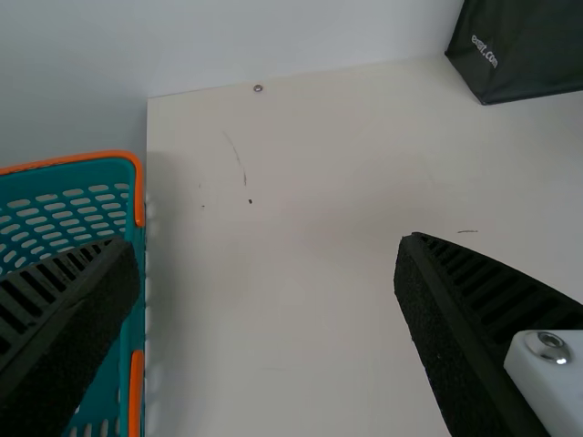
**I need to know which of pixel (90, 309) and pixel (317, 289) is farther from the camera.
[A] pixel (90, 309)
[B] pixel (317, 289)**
B

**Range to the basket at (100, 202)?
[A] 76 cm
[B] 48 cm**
B

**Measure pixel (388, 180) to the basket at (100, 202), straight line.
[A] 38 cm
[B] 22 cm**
A

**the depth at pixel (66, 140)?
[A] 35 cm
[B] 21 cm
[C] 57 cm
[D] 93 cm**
C

